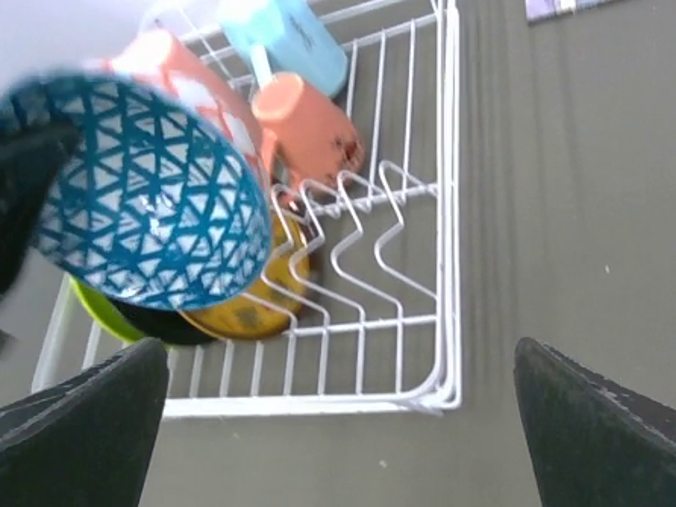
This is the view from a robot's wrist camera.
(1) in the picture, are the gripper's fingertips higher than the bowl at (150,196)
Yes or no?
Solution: No.
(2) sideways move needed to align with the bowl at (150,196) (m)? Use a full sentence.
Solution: I need to move sideways to line up with the bowl at (150,196), and the move is 0.094 metres left.
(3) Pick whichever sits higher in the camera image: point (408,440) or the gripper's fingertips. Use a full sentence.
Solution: In the camera image, the gripper's fingertips appear higher than point (408,440).
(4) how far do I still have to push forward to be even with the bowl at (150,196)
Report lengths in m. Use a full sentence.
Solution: The forward offset of the bowl at (150,196) from the gripper's fingertips along the tool axis is 0.130 metres.
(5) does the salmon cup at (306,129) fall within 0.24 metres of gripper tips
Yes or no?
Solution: No.
